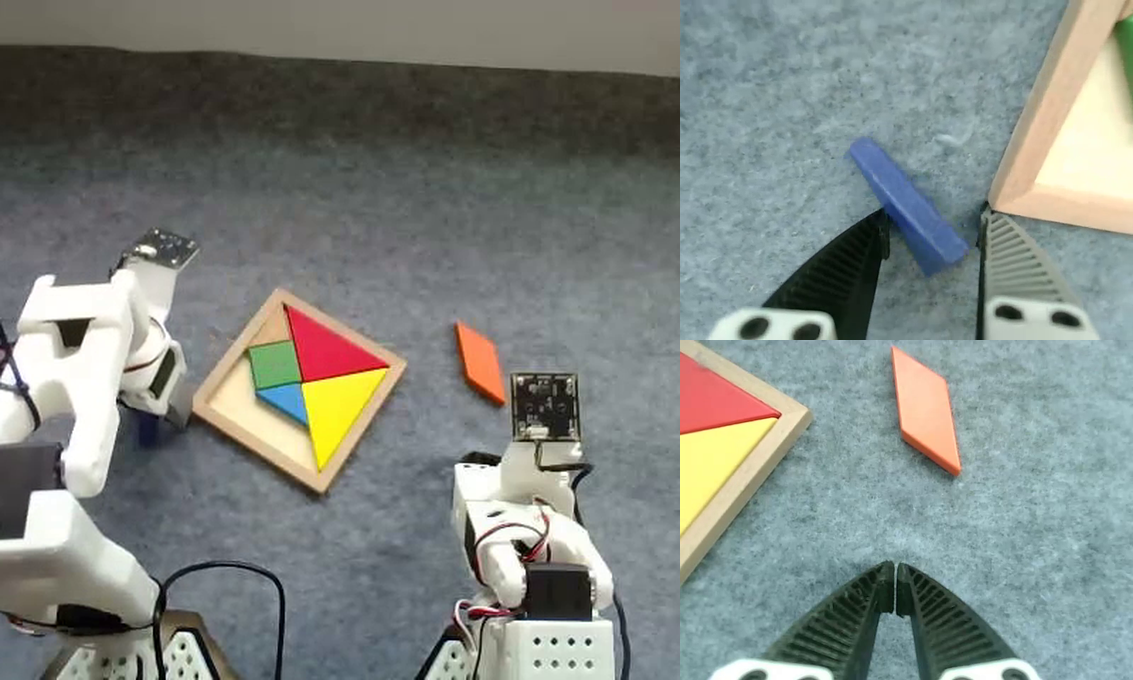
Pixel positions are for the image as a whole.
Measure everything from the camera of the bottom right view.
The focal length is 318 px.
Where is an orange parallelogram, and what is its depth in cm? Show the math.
Location: (927, 409)
Opposite edges: (898, 415), (950, 406)
Size in pixels = sqrt((950 - 898)**2 + (415 - 406)**2) = 53 px
Actual size ~ 2.6 cm
Depth = focal length * actual size / size in pixels = 318 * 2.6 / 53 = 15.6 cm
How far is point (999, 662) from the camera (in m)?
0.079
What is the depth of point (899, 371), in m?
0.161
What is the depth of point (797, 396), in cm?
16.9
